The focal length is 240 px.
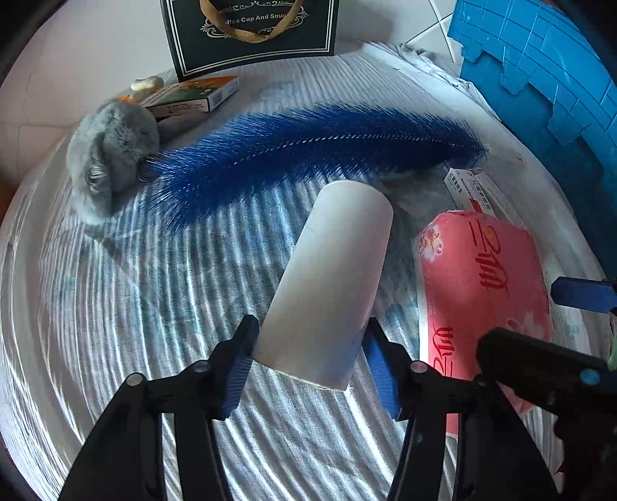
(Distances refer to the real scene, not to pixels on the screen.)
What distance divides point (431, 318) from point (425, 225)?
0.078 meters

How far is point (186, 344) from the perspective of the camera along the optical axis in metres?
0.117

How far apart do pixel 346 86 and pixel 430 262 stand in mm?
265

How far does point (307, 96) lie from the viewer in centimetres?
22.8

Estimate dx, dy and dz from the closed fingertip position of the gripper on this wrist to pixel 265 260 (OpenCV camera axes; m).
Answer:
(-0.025, -0.035, 0.011)

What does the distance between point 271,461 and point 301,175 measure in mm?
184

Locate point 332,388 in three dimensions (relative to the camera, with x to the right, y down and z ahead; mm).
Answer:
(10, 52, 87)

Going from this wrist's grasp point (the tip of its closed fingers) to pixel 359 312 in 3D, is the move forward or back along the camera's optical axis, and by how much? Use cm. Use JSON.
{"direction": "back", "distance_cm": 3.1}

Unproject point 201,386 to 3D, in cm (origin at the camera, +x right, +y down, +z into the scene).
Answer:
(-3.6, 4.2, 6.6)

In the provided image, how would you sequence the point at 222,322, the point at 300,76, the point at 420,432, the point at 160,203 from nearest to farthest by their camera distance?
1. the point at 420,432
2. the point at 222,322
3. the point at 160,203
4. the point at 300,76

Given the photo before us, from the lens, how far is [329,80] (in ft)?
0.828

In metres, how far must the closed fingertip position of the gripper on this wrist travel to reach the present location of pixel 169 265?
0.096

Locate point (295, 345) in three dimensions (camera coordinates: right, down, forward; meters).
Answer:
(-0.005, 0.033, 0.089)

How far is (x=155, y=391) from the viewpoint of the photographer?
0.061 meters

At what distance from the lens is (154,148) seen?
0.520 ft

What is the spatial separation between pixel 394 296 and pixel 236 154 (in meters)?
0.134

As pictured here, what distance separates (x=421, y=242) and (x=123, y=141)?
22.9 cm

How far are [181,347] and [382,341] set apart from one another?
108 mm

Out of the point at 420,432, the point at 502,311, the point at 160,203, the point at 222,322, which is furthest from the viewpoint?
the point at 160,203

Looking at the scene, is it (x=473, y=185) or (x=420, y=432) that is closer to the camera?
(x=420, y=432)

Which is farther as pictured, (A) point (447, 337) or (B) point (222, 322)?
(B) point (222, 322)

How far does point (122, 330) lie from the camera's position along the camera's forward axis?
116 mm

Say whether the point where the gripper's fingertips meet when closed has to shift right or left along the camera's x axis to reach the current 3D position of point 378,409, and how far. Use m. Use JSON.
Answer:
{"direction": "right", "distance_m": 0.039}

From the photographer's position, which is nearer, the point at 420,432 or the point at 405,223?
the point at 420,432

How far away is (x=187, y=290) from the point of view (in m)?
0.131

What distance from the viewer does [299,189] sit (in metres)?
0.165

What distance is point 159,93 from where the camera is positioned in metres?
0.204
